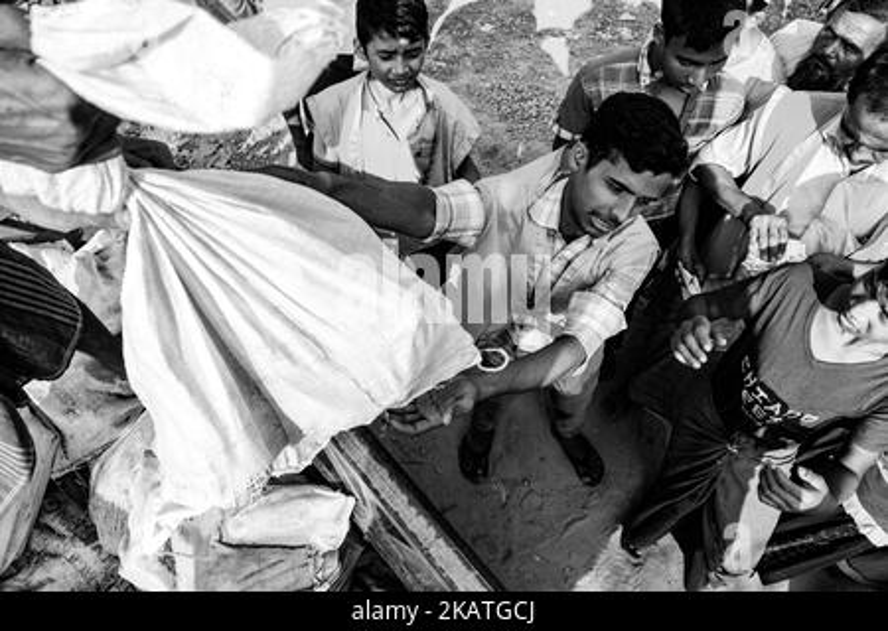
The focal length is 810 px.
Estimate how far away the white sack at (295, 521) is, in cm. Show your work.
Endpoints: (223, 518), (349, 527)
Real size ≈ 31.8 cm
Apparent size = sqrt((349 - 223)^2 + (527 - 518)^2) = 126 px
Depth = focal length * real size / apparent size = 810 * 31.8 / 126 = 204.4 cm
